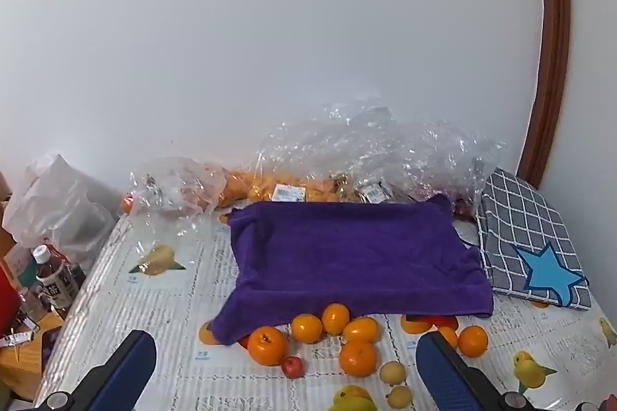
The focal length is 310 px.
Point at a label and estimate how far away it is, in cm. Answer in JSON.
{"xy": [284, 193], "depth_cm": 56.3}
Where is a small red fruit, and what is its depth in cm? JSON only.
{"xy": [292, 365], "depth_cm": 30.3}
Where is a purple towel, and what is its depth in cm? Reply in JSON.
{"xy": [304, 257], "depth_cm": 45.9}
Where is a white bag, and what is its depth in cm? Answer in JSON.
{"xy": [52, 209], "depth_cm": 47.7}
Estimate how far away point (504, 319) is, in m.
0.356
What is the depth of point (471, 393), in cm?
6.9
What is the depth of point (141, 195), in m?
0.467
